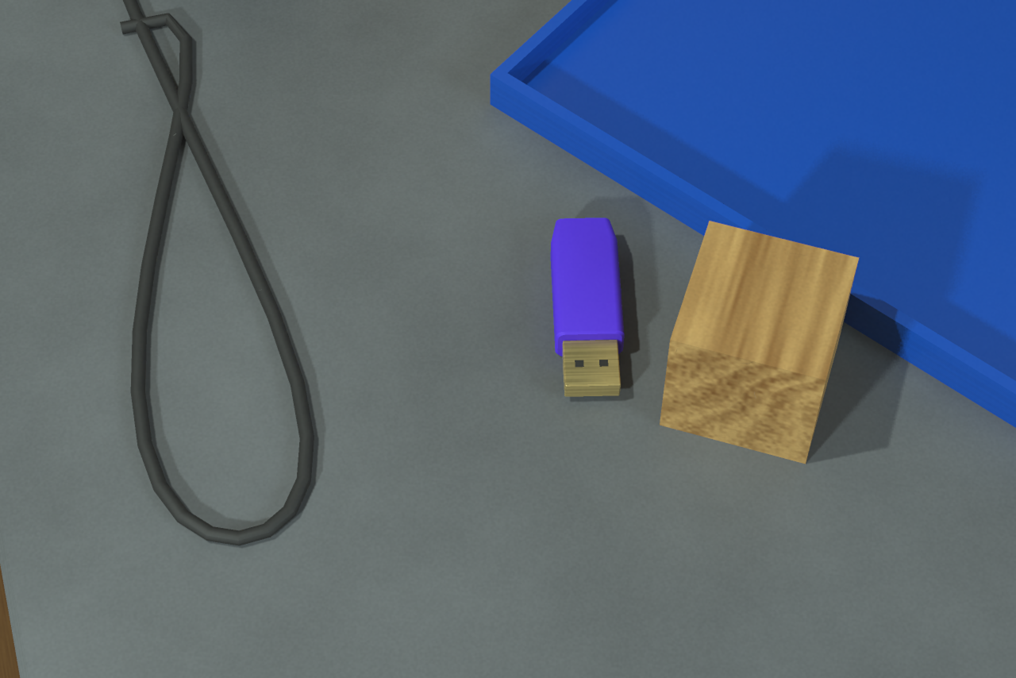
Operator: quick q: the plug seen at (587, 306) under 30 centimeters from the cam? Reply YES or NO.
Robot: NO
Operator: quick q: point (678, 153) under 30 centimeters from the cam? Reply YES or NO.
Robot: NO
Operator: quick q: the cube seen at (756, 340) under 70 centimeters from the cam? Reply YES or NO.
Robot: YES
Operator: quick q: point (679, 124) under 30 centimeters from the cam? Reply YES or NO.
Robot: NO
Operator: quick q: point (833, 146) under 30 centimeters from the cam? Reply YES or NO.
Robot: NO
